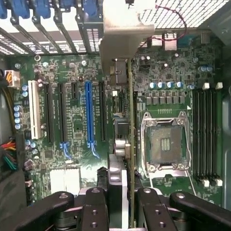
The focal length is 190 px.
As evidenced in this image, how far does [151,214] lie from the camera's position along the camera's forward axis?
8.2cm

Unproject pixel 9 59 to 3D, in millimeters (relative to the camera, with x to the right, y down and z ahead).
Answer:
(-159, -83, 277)

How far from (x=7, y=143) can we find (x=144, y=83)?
21.5 centimetres

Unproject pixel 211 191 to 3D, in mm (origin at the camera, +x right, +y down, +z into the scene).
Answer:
(153, 123, 306)

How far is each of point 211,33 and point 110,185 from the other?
25.6 centimetres

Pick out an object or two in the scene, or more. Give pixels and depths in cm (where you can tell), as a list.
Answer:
- cpu socket (164, 142): 29.7 cm
- gpu (131, 144)
- blue clips (21, 8): 16.1 cm

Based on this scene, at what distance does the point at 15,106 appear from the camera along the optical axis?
0.28m

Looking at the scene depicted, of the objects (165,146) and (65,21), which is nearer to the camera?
(65,21)

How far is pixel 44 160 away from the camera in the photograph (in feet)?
0.94

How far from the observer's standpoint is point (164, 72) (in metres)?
0.29

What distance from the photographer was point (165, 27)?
25.1 centimetres

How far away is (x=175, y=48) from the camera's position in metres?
0.26

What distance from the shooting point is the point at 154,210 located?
8.5 centimetres

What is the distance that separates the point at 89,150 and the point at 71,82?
4.17 inches

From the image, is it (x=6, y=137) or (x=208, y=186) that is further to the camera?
(x=208, y=186)

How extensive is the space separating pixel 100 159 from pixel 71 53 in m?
0.17

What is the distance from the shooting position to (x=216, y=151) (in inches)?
11.79

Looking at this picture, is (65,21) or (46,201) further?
(65,21)
